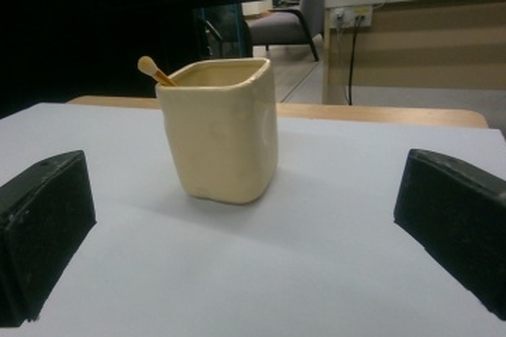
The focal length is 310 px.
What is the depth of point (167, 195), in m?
0.303
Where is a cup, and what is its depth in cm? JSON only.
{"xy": [221, 129], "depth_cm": 23.4}
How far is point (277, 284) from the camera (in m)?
0.197
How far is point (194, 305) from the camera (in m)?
0.194
